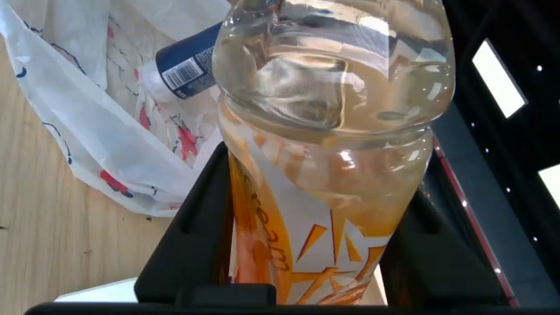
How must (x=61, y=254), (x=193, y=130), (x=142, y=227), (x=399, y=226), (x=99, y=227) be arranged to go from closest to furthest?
(x=399, y=226), (x=61, y=254), (x=99, y=227), (x=142, y=227), (x=193, y=130)

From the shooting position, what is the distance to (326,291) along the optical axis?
91 mm

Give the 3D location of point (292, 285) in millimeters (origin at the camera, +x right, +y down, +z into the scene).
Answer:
(4, 39, 89)

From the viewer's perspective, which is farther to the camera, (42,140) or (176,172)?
(176,172)

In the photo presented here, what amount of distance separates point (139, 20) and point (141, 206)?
23.1 centimetres

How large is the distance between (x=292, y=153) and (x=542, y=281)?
9.246 feet

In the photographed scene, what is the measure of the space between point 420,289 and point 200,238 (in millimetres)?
55

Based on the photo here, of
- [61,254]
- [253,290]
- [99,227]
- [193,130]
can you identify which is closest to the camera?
[253,290]

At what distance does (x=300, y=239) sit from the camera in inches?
3.12

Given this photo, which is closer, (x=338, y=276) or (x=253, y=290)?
(x=253, y=290)

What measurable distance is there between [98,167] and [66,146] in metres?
0.02

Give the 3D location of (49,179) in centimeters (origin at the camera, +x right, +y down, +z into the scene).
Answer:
(-14.3, 1.4, 18.1)

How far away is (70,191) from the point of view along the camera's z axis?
0.19 m

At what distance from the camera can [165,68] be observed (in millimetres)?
302

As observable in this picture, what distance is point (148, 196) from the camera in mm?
232

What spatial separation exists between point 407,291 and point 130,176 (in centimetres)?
20.3

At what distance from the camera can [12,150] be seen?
0.549 ft

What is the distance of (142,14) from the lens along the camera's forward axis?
0.33m

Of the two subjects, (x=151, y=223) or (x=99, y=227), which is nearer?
(x=99, y=227)

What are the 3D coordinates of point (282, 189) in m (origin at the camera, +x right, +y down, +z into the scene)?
(0.001, 0.008, 0.074)

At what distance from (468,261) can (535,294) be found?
2.70 metres

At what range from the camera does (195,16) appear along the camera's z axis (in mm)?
353

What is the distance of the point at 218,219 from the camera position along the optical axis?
83mm
